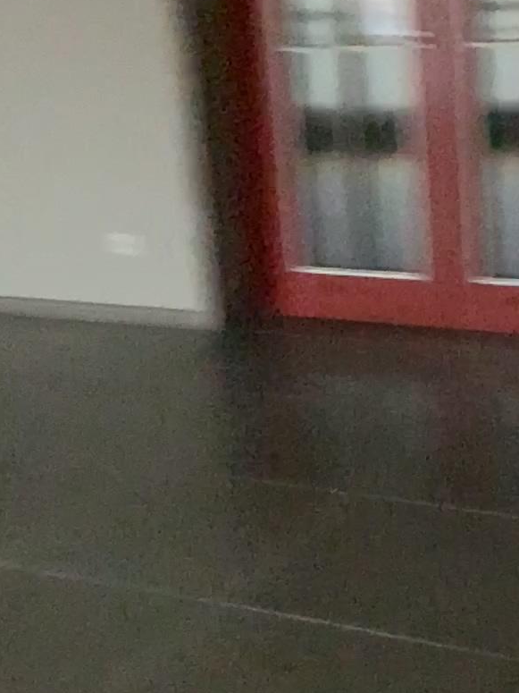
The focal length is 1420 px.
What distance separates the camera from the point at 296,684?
289 cm

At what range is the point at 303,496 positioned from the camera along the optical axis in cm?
385

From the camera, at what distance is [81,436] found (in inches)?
174

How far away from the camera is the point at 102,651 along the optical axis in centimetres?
310
